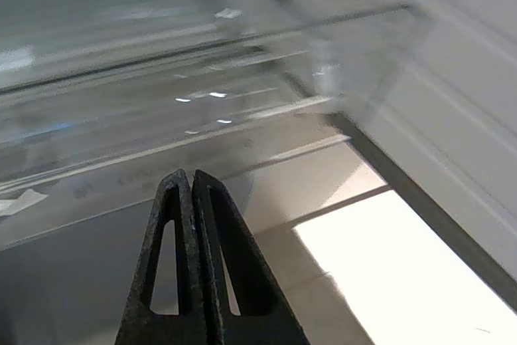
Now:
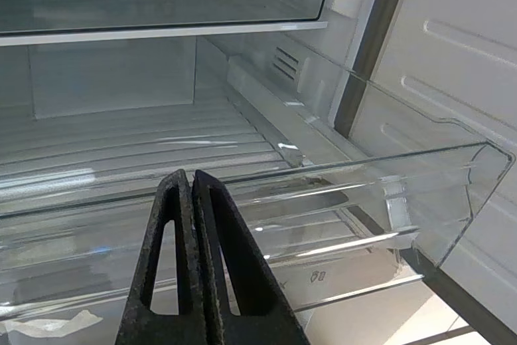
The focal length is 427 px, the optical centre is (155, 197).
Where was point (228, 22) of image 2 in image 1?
out of view
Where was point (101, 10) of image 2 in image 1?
out of view
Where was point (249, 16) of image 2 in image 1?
out of view
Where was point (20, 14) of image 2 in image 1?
out of view
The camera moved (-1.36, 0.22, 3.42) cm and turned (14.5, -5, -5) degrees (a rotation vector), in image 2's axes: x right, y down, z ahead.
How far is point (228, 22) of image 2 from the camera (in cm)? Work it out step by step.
In image 1: out of view, so can't triangulate
Depth by eye ≈ 45.3 cm
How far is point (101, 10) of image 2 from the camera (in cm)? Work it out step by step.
In image 1: out of view, so can't triangulate
Depth by eye ≈ 41.3 cm
